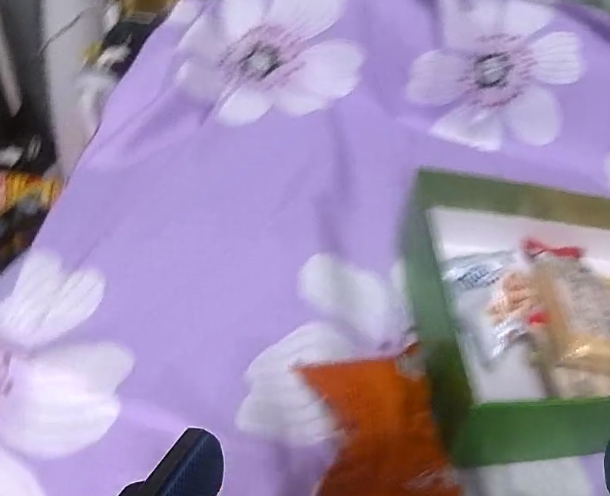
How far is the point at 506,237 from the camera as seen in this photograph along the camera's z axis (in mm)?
374

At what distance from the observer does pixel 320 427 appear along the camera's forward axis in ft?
0.83

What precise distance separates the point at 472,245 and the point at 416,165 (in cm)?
13.3

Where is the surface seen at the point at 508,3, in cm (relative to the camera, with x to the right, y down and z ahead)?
(23.8, -32.1, 50.8)

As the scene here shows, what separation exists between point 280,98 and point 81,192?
0.27 metres

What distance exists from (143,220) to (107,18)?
2.567 ft

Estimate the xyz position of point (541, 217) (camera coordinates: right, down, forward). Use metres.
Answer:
(0.195, -0.029, 0.360)

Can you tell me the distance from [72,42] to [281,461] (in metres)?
1.00

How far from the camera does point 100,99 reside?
55.3 centimetres

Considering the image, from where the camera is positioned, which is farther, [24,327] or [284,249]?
[284,249]

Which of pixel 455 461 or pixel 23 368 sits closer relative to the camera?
pixel 455 461

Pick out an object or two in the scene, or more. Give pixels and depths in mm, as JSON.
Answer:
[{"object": "orange snack packet", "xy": [378, 432], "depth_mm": 206}, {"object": "purple flowered cloth", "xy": [236, 201], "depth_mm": 398}, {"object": "green box", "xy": [605, 424], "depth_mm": 208}]

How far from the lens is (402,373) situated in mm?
233

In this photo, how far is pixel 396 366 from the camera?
23.7 cm

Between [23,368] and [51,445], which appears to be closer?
[51,445]

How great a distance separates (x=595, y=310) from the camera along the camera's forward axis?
0.27 m

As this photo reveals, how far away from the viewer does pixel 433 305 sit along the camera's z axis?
0.27 metres

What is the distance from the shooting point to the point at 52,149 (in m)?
1.19
